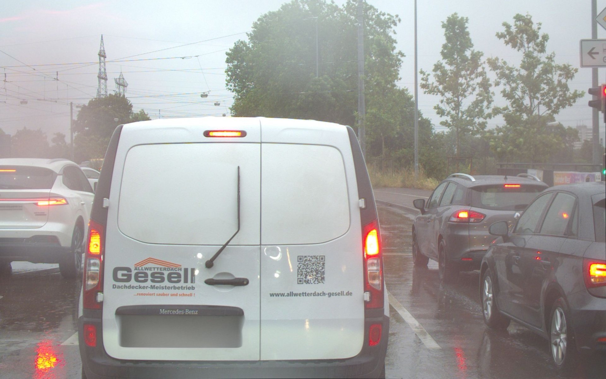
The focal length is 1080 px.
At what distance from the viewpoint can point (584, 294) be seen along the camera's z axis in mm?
7494

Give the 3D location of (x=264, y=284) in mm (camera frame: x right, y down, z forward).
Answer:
(-192, 519, 5746)

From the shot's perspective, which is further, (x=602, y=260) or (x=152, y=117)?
(x=602, y=260)

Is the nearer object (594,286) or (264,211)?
(264,211)

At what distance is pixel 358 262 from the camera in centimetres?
586

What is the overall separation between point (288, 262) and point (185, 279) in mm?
553

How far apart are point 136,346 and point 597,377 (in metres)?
3.33

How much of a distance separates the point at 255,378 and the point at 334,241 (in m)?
0.83

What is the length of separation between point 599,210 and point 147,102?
3.51 m

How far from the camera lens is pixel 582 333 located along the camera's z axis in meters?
7.37

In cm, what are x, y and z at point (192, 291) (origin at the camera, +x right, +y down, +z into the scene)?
(-57, 55, 572)

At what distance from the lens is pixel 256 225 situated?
5.76 m

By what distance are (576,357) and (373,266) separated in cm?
254

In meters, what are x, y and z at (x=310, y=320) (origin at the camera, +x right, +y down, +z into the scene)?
(0.05, 0.71, 5.79)

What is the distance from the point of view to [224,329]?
5.74m

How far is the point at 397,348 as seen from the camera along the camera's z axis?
5.82 m

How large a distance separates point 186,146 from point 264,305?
946 mm

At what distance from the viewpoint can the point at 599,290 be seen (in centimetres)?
738

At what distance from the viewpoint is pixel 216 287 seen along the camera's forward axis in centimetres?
577

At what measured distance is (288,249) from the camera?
577cm
